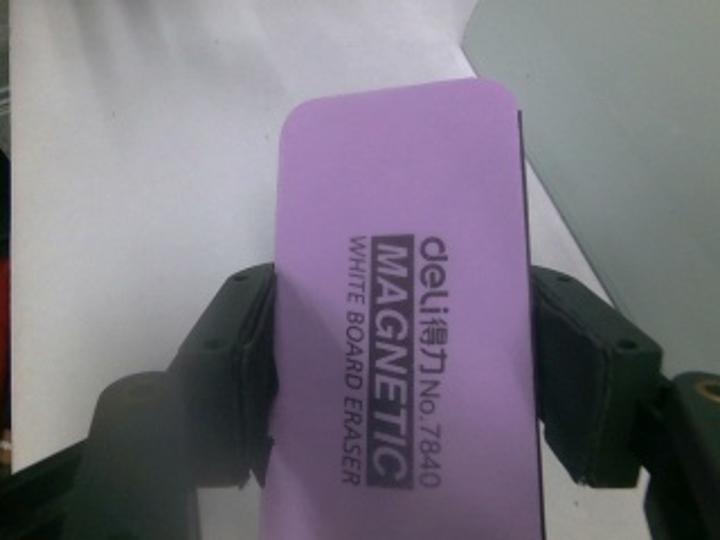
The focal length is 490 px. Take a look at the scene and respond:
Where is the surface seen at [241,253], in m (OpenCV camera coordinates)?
(-0.041, -0.006, 0.170)

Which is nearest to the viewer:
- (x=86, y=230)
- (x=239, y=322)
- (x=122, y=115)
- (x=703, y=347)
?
(x=239, y=322)

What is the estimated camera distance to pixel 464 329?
2.97 inches

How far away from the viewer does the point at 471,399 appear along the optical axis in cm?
7.3

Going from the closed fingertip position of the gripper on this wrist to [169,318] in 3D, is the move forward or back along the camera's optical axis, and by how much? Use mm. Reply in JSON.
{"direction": "forward", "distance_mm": 49}

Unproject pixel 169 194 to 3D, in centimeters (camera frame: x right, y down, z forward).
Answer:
(-7.2, -2.8, 18.3)

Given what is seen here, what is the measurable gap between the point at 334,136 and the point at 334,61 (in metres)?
0.133

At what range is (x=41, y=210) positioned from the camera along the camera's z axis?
0.185m

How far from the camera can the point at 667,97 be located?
123mm

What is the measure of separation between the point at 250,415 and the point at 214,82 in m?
0.174

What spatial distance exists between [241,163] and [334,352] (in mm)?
127

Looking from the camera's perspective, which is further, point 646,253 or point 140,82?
point 140,82

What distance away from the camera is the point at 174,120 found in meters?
0.198

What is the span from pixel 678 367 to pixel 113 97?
22.7 cm

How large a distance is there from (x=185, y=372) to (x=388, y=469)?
0.033 meters

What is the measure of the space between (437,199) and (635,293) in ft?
0.292

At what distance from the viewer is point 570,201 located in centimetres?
15.5

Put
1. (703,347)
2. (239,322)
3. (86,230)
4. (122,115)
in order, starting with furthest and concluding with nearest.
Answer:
(122,115), (86,230), (703,347), (239,322)

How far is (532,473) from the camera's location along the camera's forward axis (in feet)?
0.228

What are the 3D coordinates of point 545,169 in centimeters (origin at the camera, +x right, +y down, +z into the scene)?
(6.1, -3.3, 16.2)

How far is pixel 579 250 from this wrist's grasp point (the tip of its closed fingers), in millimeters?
77

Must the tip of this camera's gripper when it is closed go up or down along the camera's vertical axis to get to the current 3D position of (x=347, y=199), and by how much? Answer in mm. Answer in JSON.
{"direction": "up", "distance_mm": 19}

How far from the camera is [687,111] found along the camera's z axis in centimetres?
11.9

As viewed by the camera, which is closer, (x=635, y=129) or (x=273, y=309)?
(x=273, y=309)

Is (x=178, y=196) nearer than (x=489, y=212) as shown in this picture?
No

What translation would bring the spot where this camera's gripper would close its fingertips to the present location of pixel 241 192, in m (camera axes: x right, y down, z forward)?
(-0.051, -0.035, 0.068)

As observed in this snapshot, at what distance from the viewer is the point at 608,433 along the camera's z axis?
6.7 cm
